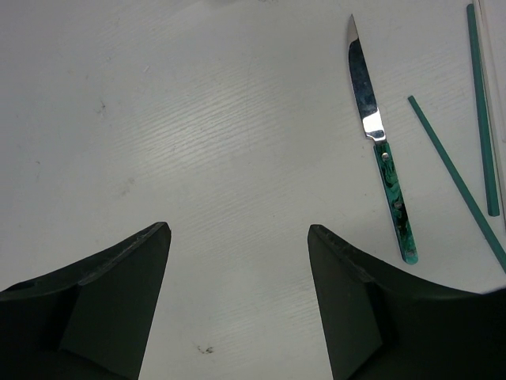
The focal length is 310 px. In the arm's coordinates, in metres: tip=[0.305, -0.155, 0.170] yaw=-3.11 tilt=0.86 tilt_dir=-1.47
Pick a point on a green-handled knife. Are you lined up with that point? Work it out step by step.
Green-handled knife: pixel (379, 134)
Where the gripper would land if lowered straight down: (258, 208)
Gap right in the image ≈ 0.113 m
Gap up in the image ≈ 0.070 m
Image right, in the arm's axes = (cos(yaw), sin(yaw)) = (cos(-3.11), sin(-3.11)) = (-1.000, -0.032)
Image up, in the arm's axes = (-sin(yaw), cos(yaw)) = (0.032, -1.000)
Move = gap right × image right + gap up × image up = 0.113 × (-1.000, -0.032) + 0.070 × (0.032, -1.000) = (-0.111, -0.074) m
Goal = tip + move = (0.305, -0.155) + (-0.111, -0.074) = (0.194, -0.229) m
Distance to move = √((-0.111)² + (-0.074)²) = 0.133 m
Lined up (within 0.02 m)? 0.133 ≥ 0.02, so no
